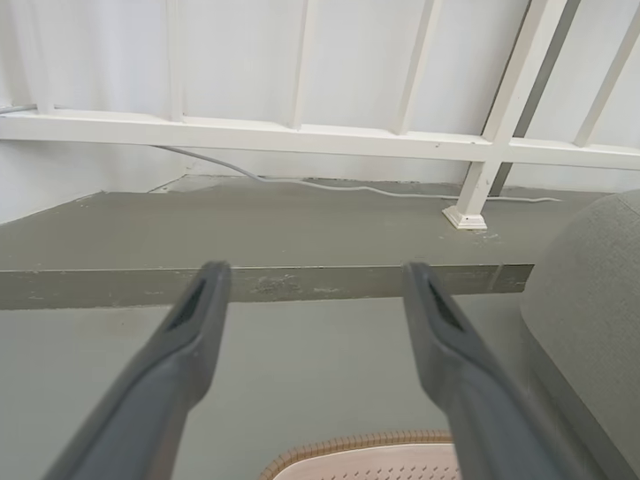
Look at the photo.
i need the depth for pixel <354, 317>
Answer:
Looks like 73cm.
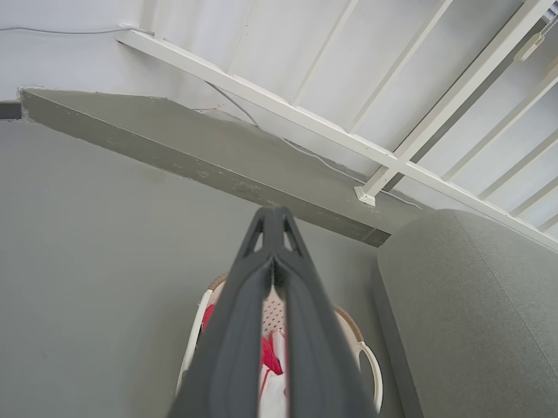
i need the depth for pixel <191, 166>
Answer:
Looks like 72cm.
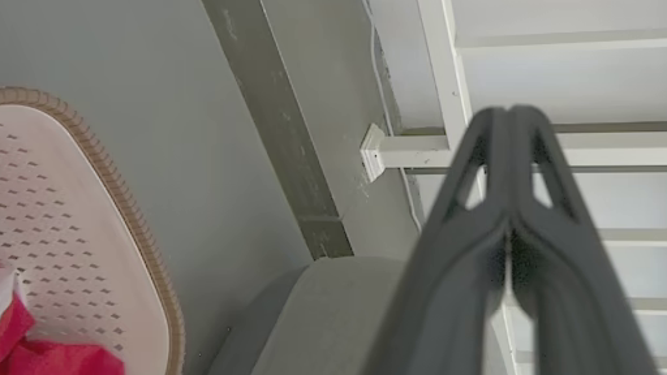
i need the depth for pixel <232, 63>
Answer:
Looks like 83cm.
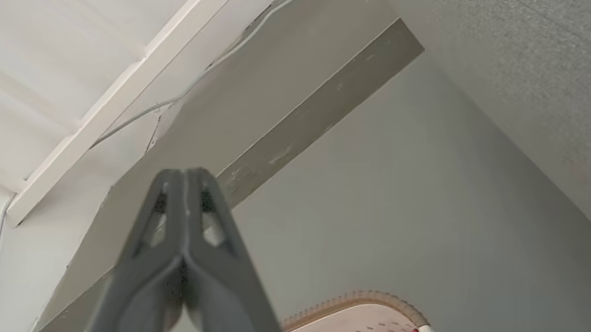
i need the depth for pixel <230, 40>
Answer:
Looks like 101cm.
